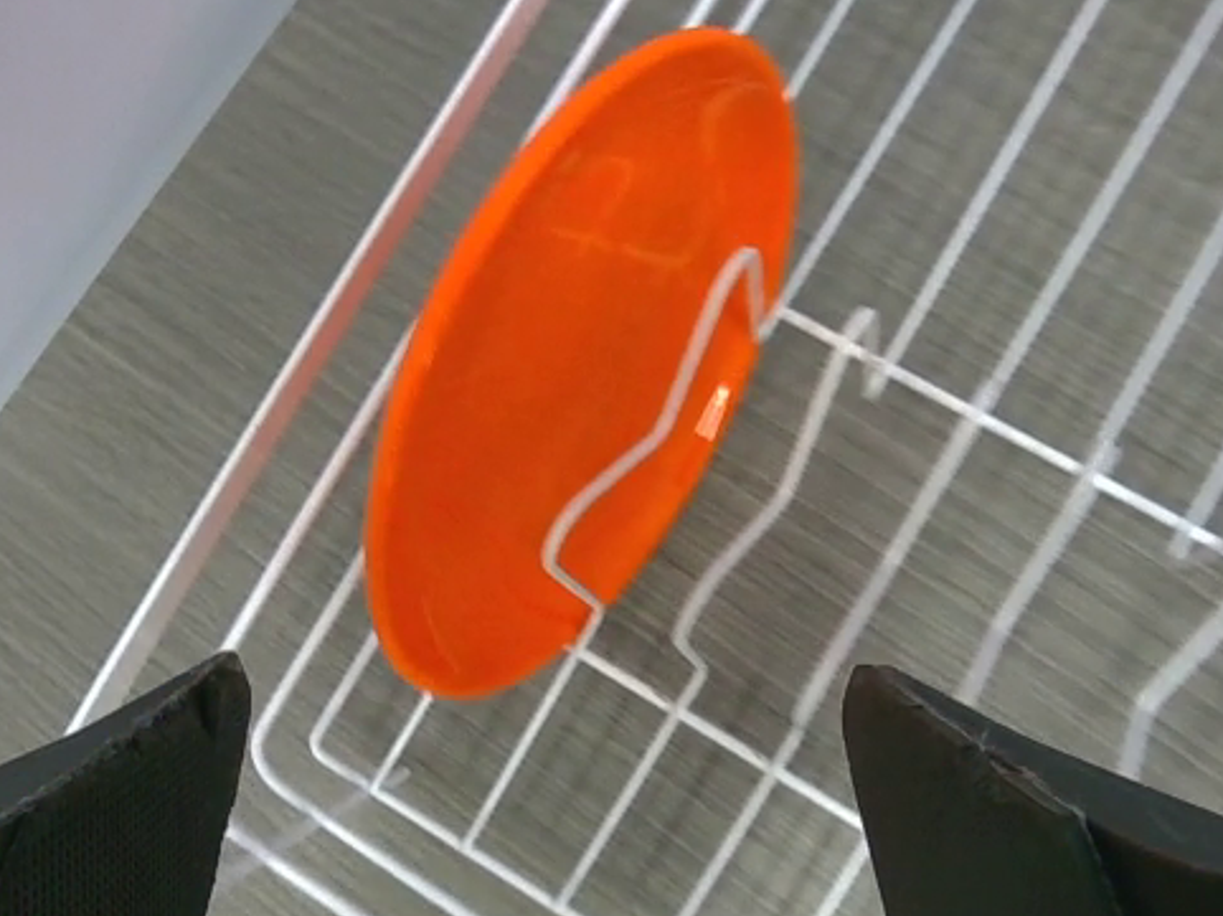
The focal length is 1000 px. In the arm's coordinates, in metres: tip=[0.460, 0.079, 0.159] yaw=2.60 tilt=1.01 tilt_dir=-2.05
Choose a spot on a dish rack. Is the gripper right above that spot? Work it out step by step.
Dish rack: at (1051, 460)
Where the gripper would land: (602, 693)
Offset right in the image ~ 0.128 m
Offset up in the image ~ 0.065 m
Image right, in the arm's axes = (cos(yaw), sin(yaw)) = (cos(2.60), sin(2.60)) = (-0.857, 0.516)
Image up, in the arm's axes = (-sin(yaw), cos(yaw)) = (-0.516, -0.857)
Move = offset right * image right + offset up * image up = 0.128 * (-0.857, 0.516) + 0.065 * (-0.516, -0.857) = (-0.143, 0.010) m
Goal = tip + move = (0.460, 0.079) + (-0.143, 0.010) = (0.317, 0.089) m
Distance to move = sqrt((-0.143)**2 + 0.010**2) = 0.143 m
Lined up (within 0.02 m)? 0.143 >= 0.02, so no
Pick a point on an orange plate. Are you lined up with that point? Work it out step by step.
Orange plate: at (551, 336)
Where the gripper would land: (602, 693)
Offset right in the image ~ -0.004 m
Offset up in the image ~ 0.067 m
Image right, in the arm's axes = (cos(yaw), sin(yaw)) = (cos(2.60), sin(2.60)) = (-0.857, 0.516)
Image up, in the arm's axes = (-sin(yaw), cos(yaw)) = (-0.516, -0.857)
Move = offset right * image right + offset up * image up = -0.004 * (-0.857, 0.516) + 0.067 * (-0.516, -0.857) = (-0.031, -0.059) m
Goal = tip + move = (0.460, 0.079) + (-0.031, -0.059) = (0.429, 0.020) m
Distance to move = sqrt((-0.031)**2 + (-0.059)**2) = 0.067 m
Lined up (within 0.02 m)? 0.067 >= 0.02, so no
